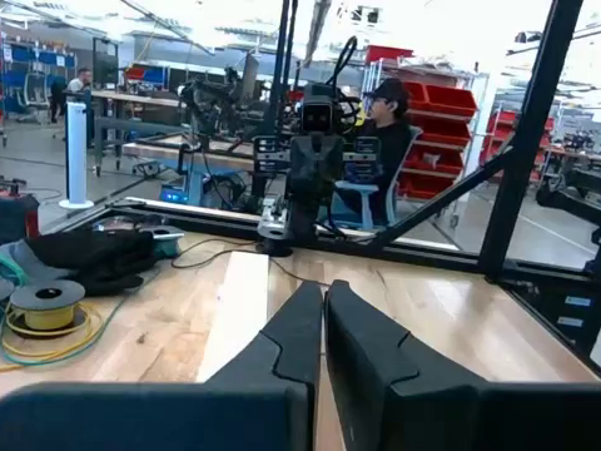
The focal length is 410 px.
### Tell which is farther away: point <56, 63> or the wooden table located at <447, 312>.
Point <56, 63> is the farther one.

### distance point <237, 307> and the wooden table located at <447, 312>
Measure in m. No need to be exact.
That's roughly 0.29 m.

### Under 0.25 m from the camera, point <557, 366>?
no

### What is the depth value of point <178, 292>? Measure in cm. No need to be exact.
Its depth is about 52 cm.

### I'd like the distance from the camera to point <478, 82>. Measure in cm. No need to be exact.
About 305 cm.

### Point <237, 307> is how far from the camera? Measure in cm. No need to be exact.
Maybe 50 cm.

